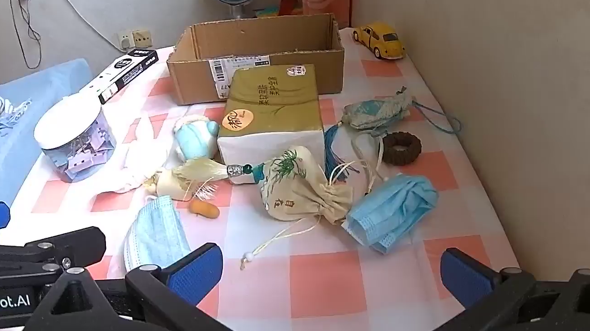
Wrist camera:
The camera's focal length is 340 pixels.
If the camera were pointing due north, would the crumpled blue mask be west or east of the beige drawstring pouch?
East
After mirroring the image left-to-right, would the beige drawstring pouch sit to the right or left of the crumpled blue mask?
Right
